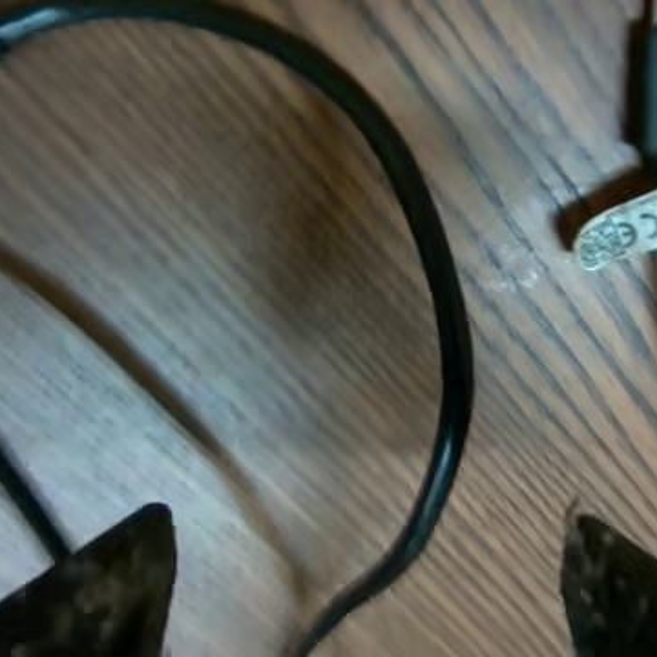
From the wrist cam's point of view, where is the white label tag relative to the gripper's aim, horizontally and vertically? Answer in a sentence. Slide 1.9 in right and 1.6 in up.
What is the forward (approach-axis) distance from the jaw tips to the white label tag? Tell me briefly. About 1.5 in.
